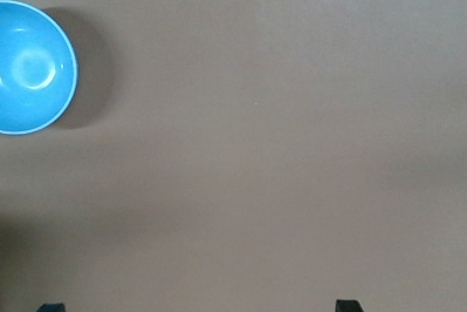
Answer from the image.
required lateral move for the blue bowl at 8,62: Left
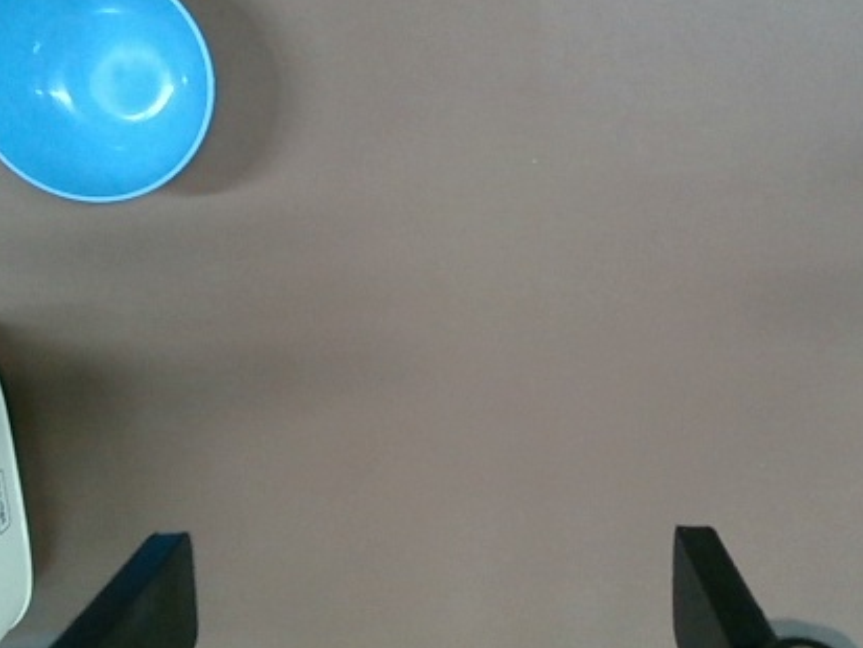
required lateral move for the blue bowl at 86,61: Left
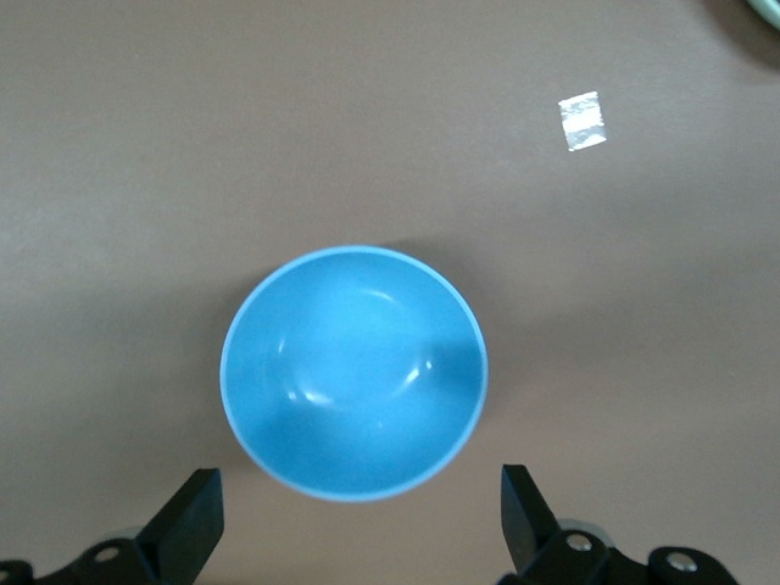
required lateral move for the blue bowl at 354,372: Left
